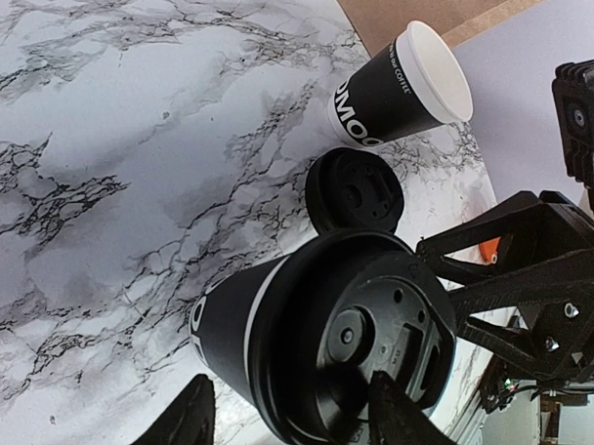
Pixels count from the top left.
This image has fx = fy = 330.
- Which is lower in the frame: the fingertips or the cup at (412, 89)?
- The fingertips
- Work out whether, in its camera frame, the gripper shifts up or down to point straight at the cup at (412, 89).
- Up
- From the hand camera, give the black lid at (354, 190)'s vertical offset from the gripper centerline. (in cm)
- Up by 0.1 centimeters
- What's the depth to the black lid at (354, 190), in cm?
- 25.1 centimeters
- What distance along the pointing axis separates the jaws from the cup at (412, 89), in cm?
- 16.9 centimeters
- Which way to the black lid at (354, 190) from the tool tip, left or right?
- Right
